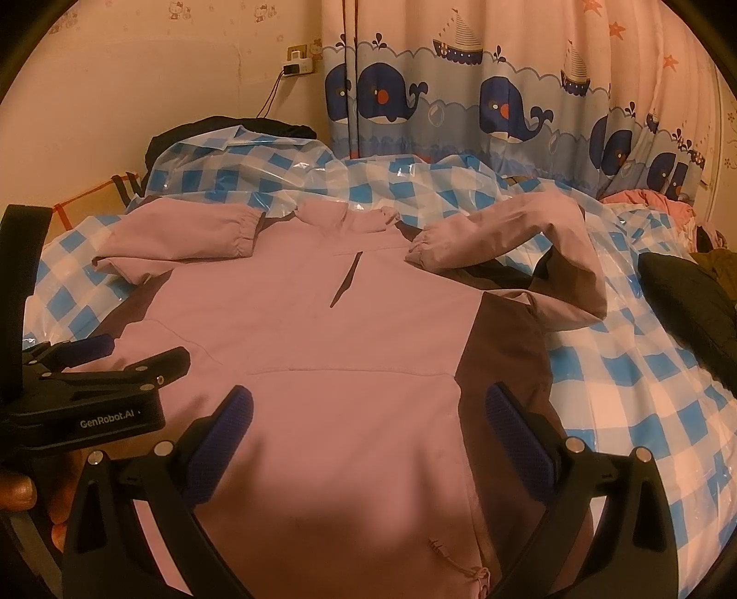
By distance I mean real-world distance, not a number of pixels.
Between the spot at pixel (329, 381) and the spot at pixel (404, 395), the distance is 0.07 metres.
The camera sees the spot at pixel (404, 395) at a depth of 0.22 metres.
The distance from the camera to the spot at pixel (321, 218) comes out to 0.48 metres.
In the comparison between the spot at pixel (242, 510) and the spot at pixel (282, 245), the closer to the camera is the spot at pixel (242, 510).
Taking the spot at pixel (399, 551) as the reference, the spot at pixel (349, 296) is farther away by 0.22 metres.
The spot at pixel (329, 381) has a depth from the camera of 0.24 metres.
